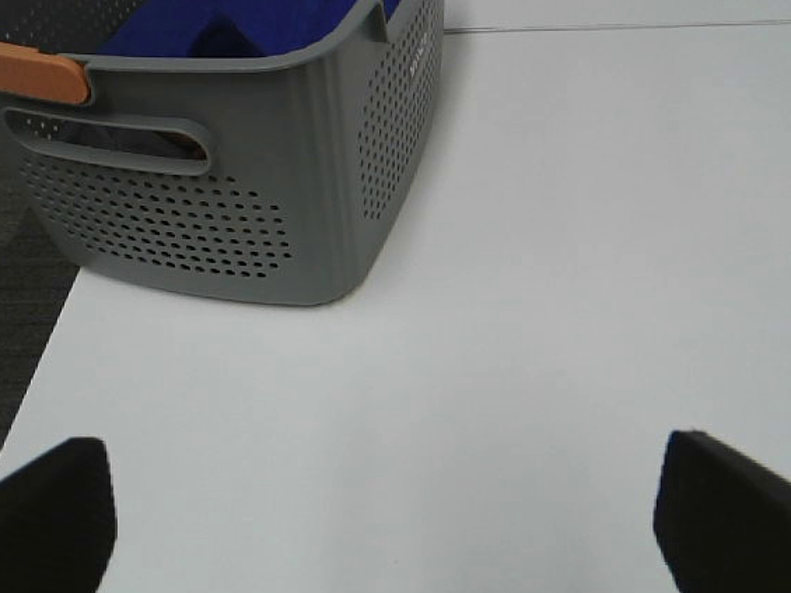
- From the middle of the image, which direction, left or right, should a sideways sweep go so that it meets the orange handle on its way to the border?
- Left
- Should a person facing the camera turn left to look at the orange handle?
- No
